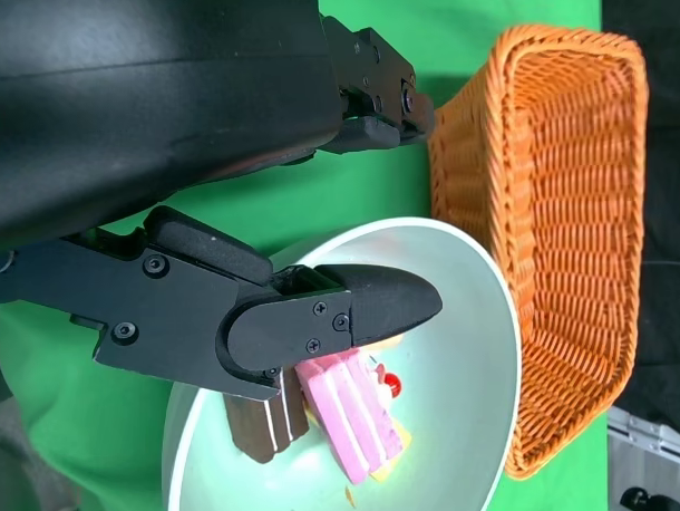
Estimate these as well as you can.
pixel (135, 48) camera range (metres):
0.065
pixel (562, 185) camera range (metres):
0.373
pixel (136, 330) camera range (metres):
0.096
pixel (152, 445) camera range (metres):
0.225
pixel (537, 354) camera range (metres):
0.403
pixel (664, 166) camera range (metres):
0.725
